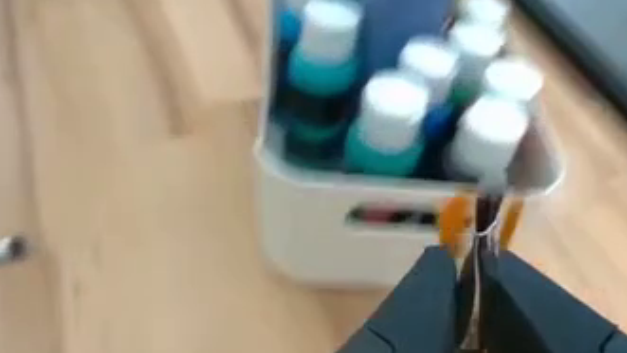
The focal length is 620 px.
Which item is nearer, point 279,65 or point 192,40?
point 279,65

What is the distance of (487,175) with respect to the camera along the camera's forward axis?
259 millimetres

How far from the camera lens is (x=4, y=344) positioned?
0.276 metres

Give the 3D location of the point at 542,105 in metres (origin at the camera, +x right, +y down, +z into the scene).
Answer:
(0.171, -0.053, 0.438)

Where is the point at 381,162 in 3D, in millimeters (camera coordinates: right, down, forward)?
(30, -6, 266)

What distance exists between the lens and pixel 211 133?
0.381 metres

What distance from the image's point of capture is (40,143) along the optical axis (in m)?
0.361

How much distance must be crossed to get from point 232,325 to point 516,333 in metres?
0.227

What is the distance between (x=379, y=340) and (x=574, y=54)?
1.561 feet

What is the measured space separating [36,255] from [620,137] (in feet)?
1.244

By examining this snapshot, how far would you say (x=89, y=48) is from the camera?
426 mm

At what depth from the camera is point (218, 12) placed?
0.474 metres

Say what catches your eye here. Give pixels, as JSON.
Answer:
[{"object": "paintbrush", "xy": [476, 245]}]

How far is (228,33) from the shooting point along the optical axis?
18.02 inches

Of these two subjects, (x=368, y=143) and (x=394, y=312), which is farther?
(x=368, y=143)

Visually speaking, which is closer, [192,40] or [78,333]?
[78,333]

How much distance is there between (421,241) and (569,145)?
0.195 m

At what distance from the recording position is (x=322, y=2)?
0.299 metres
